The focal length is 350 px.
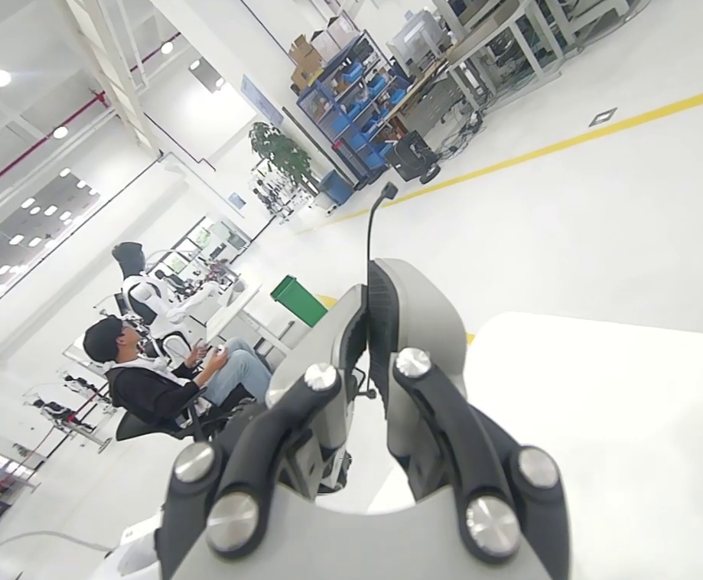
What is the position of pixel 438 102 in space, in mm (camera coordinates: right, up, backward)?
(1061, 2260, -3999)

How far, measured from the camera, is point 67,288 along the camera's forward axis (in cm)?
567.6

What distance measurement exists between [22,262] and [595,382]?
7.578 m

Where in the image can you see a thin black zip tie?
(390,191)

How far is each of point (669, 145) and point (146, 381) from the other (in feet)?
9.094

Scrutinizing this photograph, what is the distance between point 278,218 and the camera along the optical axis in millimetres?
6287

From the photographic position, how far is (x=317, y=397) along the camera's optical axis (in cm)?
8.2

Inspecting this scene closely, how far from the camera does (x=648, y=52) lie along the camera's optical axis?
2.044 metres

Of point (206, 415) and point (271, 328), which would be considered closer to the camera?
point (206, 415)

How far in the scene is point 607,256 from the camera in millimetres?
1308

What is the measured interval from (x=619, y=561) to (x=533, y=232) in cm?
172.1

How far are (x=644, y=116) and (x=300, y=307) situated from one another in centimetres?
242.5

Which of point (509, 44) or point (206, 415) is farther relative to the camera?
point (509, 44)

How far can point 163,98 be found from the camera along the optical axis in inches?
232.16

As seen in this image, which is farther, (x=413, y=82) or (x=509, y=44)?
(x=413, y=82)

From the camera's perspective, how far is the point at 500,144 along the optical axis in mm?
2794

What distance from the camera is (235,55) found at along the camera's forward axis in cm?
399.0

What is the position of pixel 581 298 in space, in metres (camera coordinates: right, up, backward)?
(0.890, -0.030, -1.272)
